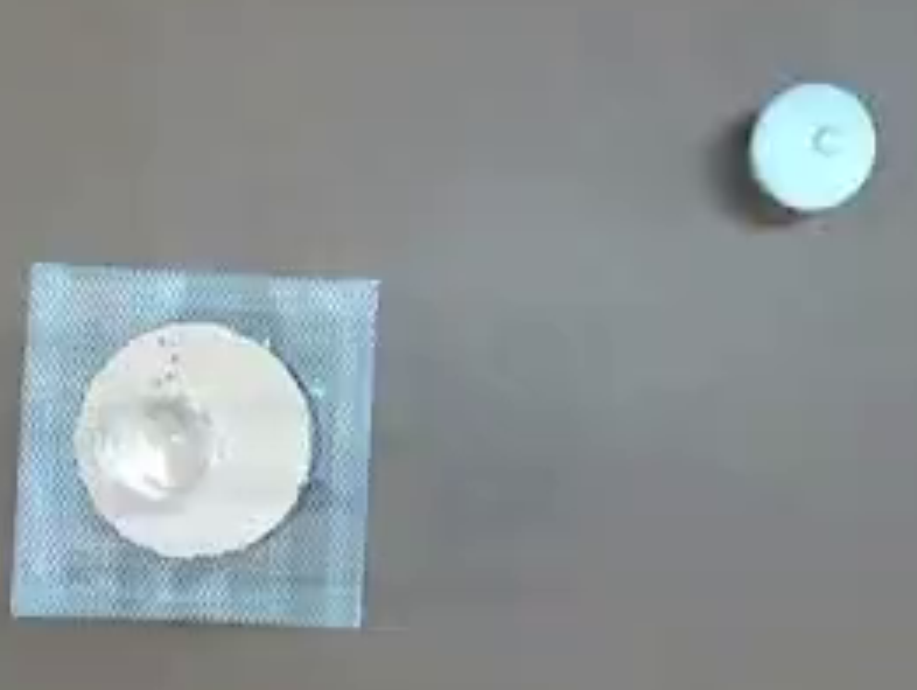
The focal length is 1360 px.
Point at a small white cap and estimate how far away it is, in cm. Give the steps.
Pixel: (813, 145)
Opposite edges: (750, 148), (876, 148)
Span in the image = 876 - 750 = 126 px
Physical span ≈ 5.2 cm
Depth = focal length * physical span / span in the image = 1360 * 5.2 / 126 = 56.1 cm
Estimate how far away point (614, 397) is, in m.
0.60
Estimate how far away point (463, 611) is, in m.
0.61
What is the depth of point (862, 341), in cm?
59.3
